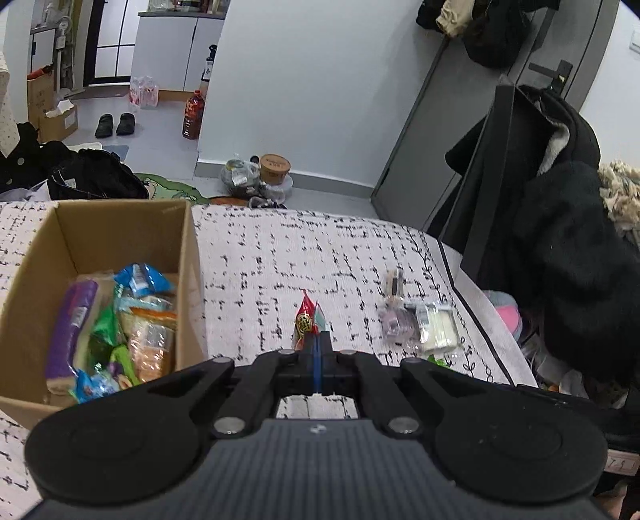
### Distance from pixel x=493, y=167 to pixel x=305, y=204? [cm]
104.3 cm

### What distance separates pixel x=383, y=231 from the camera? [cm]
45.4 cm

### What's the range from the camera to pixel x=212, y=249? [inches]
13.5 in

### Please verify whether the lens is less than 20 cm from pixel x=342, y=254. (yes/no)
no

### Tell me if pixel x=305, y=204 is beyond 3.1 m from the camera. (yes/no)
no

